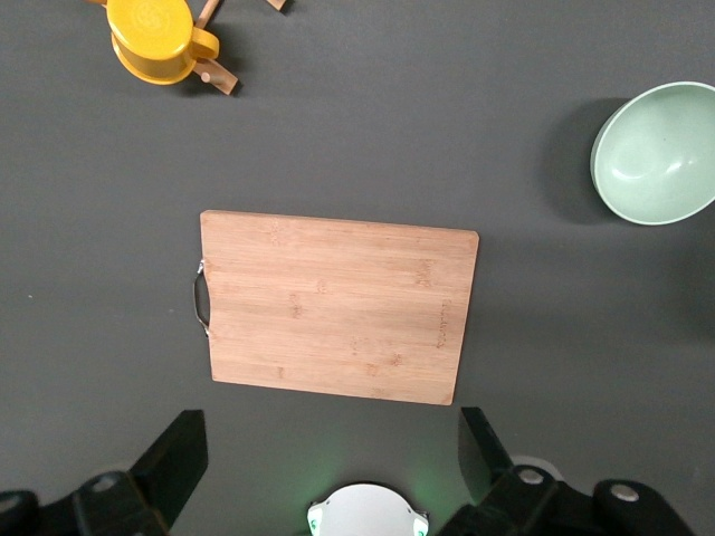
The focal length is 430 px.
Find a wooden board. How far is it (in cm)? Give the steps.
Location: (329, 306)
Opposite edges: (209, 297), (465, 318)
Size in the image = √((465 - 209)² + (318 - 297)²) = 257 px
True size ≈ 32.5 cm
Depth = focal length × true size / size in the image = 430 × 32.5 / 257 = 54.4 cm
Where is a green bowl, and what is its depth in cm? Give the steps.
Location: (654, 150)
Opposite edges: (652, 88), (652, 225)
Size in the image = 225 - 88 = 137 px
True size ≈ 13.3 cm
Depth = focal length × true size / size in the image = 430 × 13.3 / 137 = 41.7 cm
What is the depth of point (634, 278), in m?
0.511
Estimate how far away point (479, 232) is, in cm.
50.8
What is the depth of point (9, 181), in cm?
53.3
